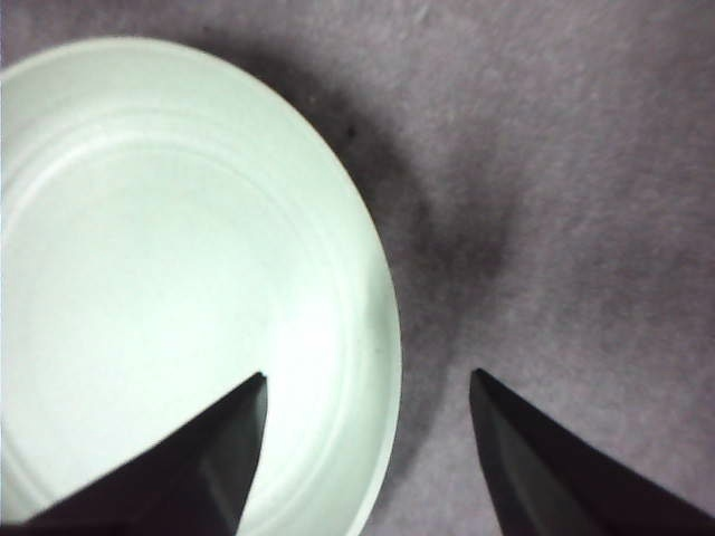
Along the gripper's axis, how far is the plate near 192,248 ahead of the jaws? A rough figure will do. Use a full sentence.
The remaining forward travel before the fingers are even with the plate near 192,248 is 7 cm.
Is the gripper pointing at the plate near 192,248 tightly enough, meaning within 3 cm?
Nope.
